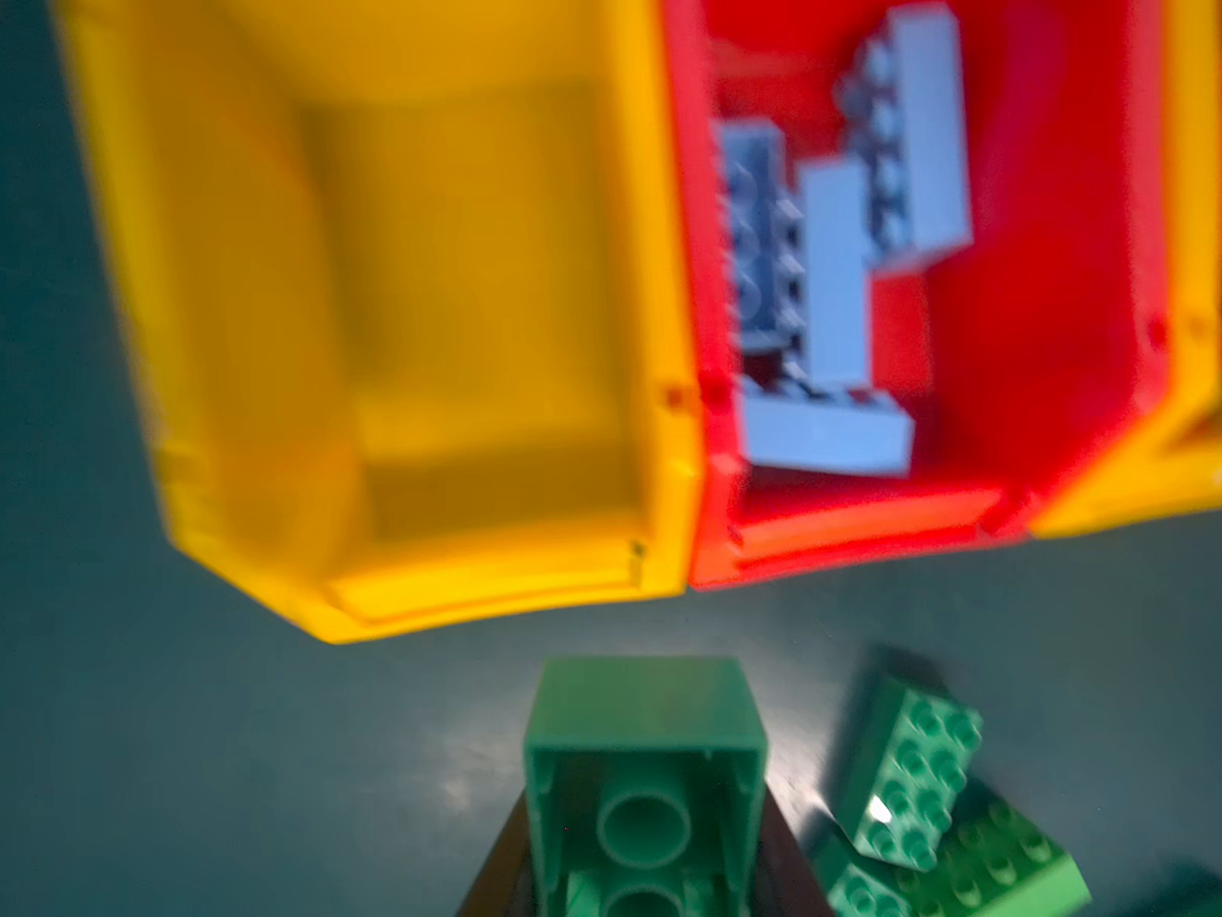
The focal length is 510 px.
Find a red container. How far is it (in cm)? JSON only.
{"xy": [1041, 329], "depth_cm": 15.7}
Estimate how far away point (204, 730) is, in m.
0.204
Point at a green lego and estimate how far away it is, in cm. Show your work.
Position in the image: (608, 813)
Opposite edges: (526, 787), (764, 787)
Span in pixels = 764 - 526 = 238 px
True span ≈ 3.3 cm
Depth = focal length * true span / span in pixels = 510 * 3.3 / 238 = 7.1 cm
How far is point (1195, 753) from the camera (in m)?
0.234
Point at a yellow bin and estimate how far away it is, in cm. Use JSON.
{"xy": [384, 186], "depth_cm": 18.8}
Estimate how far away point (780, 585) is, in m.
0.213
